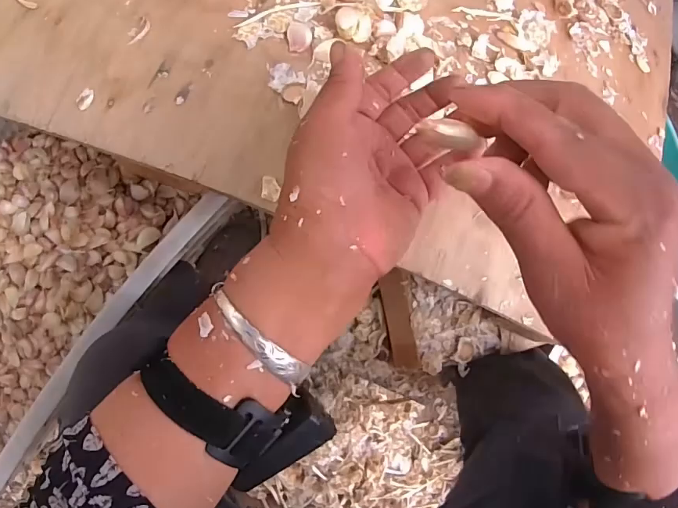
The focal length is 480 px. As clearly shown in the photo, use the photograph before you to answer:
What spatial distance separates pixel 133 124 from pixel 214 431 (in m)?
0.215

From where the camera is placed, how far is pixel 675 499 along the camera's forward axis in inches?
7.09

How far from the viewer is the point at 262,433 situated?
22.0cm

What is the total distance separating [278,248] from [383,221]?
5.4 cm

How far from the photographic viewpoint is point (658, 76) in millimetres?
448

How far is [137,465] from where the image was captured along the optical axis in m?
0.196

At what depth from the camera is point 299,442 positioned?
0.847 ft

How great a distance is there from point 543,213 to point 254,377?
145 millimetres

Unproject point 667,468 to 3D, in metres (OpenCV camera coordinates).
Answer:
(0.158, 0.095, 0.172)

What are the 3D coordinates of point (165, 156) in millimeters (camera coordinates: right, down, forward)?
(-117, -70, 307)

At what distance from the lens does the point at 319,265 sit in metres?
0.222

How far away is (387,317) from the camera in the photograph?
516 millimetres

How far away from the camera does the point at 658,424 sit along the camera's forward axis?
0.165 meters

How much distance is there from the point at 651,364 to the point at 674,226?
2.18 inches

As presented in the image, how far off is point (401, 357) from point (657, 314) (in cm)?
39.0

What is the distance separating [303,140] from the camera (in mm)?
230

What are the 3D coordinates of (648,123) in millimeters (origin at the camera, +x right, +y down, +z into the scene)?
(333, -158, 435)

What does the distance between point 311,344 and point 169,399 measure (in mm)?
74
